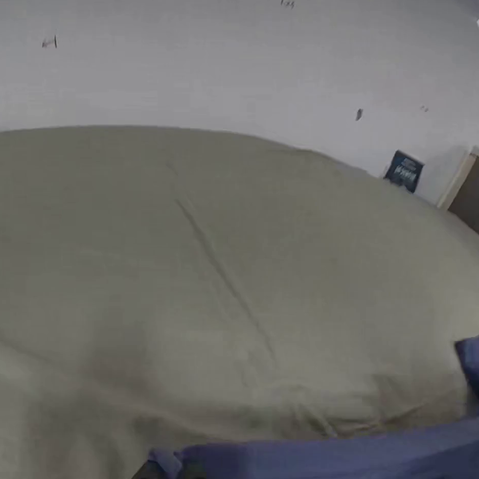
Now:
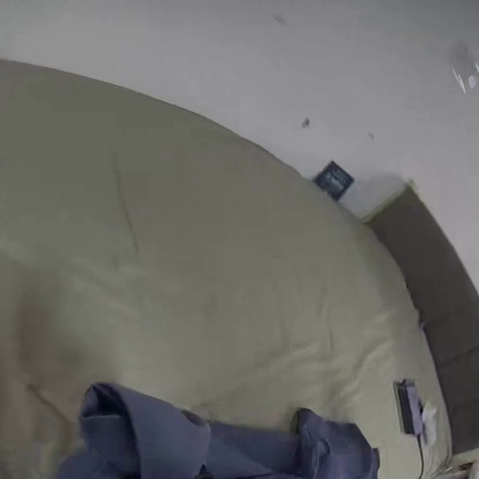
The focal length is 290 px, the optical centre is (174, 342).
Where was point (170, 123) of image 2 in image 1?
[225, 150]
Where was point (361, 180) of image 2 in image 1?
[429, 163]
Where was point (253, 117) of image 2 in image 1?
[304, 123]
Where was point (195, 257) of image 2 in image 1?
[341, 332]
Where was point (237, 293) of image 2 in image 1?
[403, 369]
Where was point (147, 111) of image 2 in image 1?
[193, 142]
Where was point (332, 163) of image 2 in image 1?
[398, 153]
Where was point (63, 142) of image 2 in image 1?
[105, 200]
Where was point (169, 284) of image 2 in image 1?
[327, 395]
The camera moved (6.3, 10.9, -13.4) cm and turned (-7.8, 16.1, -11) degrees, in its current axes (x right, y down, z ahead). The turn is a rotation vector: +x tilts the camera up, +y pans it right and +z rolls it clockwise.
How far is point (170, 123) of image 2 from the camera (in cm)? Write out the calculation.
Same point in image 1: (225, 150)
Lens distortion: too large to triangulate
Estimated depth ~ 65.1 cm
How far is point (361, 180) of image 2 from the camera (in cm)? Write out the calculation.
Same point in image 1: (429, 163)
Lens distortion: too large to triangulate
Estimated depth ~ 102.7 cm
